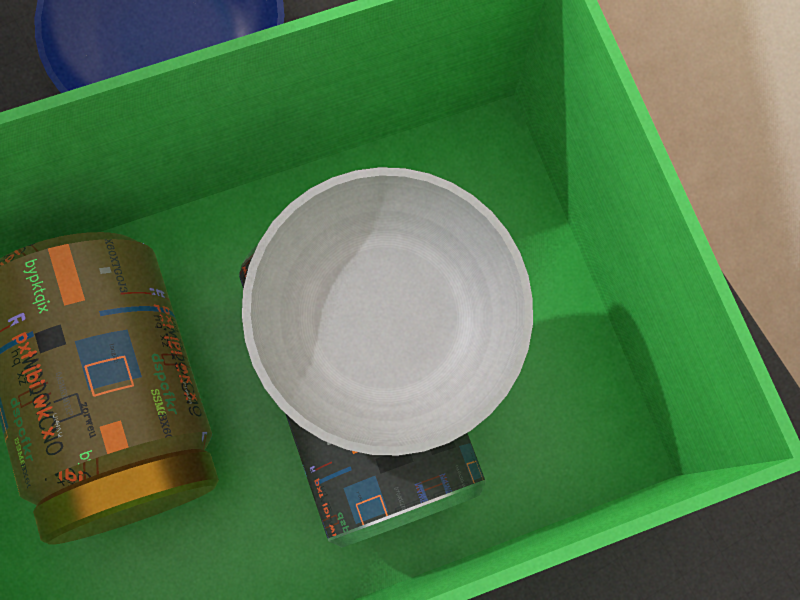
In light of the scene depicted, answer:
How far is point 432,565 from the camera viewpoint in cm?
39.1

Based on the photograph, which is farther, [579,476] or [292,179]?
[292,179]

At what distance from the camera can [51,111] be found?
0.312 metres

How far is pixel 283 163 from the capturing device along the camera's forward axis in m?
0.423

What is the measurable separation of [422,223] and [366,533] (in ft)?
0.380

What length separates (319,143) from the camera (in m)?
0.416

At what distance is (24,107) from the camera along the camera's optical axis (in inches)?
12.22

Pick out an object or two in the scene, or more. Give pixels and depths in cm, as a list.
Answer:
- bowl (387, 311): 34.3 cm

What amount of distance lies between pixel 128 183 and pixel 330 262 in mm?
103

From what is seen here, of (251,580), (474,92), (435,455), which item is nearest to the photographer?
(435,455)

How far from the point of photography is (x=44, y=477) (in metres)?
0.328

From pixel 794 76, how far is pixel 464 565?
346 mm

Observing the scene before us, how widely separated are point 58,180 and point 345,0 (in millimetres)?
176

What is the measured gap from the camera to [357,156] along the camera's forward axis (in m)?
0.434

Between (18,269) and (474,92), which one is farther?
(474,92)

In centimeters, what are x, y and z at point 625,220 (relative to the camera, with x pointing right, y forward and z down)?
(8.8, 35.8, -3.1)

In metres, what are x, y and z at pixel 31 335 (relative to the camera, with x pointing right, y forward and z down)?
(-0.134, 0.336, 0.013)

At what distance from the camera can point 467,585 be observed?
27.7 cm
